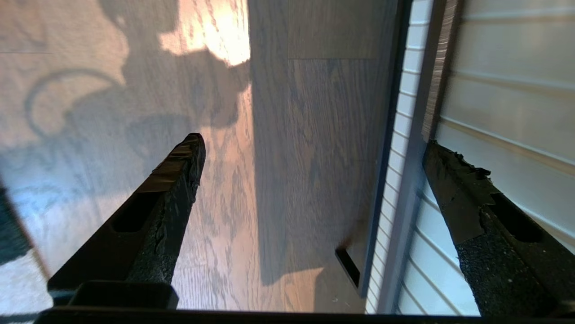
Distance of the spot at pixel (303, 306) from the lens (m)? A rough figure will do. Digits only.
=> 0.57
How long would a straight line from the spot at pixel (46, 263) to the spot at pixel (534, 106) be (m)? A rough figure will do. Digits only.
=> 0.55
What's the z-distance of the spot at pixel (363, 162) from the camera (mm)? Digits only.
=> 467
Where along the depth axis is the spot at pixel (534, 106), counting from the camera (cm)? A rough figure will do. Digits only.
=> 17
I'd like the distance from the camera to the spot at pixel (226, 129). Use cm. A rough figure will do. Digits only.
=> 38
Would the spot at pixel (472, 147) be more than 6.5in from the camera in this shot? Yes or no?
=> Yes.
